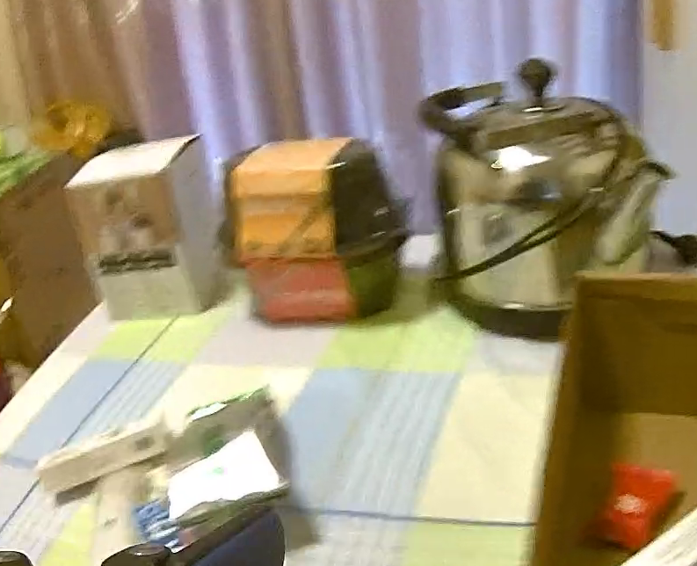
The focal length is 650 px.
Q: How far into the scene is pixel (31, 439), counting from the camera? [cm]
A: 61.9 centimetres
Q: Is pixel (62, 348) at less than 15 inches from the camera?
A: no
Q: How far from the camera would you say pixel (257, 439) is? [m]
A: 0.476 metres
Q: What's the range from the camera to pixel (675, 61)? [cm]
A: 91.5 centimetres
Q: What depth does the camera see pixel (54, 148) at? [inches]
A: 60.9 inches
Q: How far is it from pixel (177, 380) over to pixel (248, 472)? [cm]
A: 24.8 centimetres
